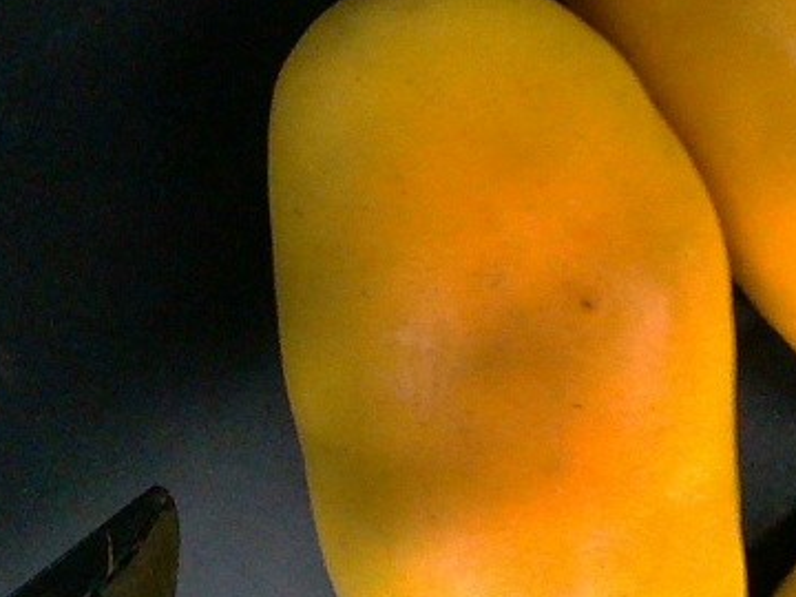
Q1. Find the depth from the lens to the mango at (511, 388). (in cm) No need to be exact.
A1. 10 centimetres

